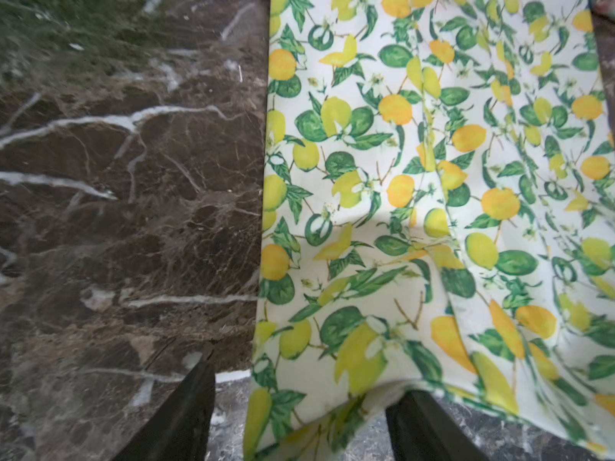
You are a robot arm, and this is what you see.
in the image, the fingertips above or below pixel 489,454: above
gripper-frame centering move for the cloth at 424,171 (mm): 90 to the right, 40 up
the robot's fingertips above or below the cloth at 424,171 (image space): below
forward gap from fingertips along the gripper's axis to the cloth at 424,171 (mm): 117
